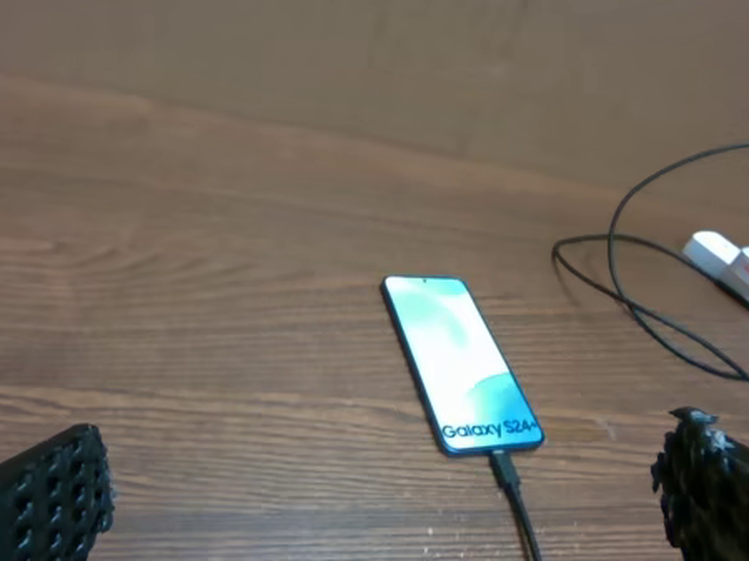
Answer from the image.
Measured sideways from the fingers, the position of the phone located at 480,413 is 7.3 centimeters to the right.
Projected onto the approach axis, the distance from the fingertips to the phone located at 480,413 comes to 20.3 centimeters.
